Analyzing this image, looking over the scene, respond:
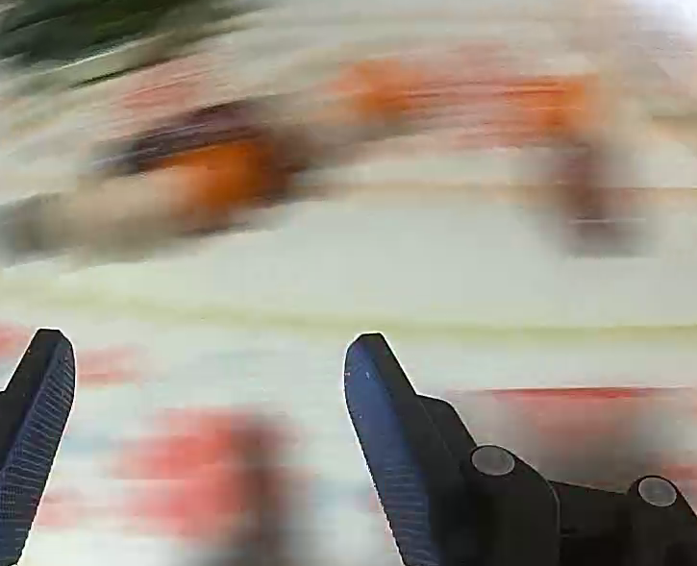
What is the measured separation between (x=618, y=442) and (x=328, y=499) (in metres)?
0.10

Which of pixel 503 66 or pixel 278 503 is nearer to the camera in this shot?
pixel 278 503

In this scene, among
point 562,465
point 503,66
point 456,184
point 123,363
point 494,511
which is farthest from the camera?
point 503,66

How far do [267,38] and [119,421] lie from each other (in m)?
0.25

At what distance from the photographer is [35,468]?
82mm

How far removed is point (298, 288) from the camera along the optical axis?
0.23m

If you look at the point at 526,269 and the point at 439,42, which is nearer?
the point at 526,269

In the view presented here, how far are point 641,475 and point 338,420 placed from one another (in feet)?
0.35

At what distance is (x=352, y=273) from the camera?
0.766 ft

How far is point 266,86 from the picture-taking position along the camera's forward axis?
1.022 ft

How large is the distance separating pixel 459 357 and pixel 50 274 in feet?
0.59

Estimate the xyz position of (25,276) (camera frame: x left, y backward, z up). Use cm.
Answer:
(14.7, -24.3, 0.0)

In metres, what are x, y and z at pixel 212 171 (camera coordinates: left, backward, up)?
(0.054, -0.231, 0.045)

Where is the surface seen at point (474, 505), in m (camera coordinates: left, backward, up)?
(-0.019, -0.078, -0.031)

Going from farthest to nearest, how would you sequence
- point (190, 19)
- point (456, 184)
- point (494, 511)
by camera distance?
point (190, 19) > point (456, 184) > point (494, 511)

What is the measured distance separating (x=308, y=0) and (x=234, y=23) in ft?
0.18

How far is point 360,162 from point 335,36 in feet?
0.38

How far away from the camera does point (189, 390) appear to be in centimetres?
20.7

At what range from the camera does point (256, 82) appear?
0.32 m

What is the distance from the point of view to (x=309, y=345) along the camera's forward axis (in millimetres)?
216

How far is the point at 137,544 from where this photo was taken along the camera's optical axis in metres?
0.17

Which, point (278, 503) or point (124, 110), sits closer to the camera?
point (278, 503)

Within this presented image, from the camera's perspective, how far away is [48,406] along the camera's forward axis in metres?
0.09
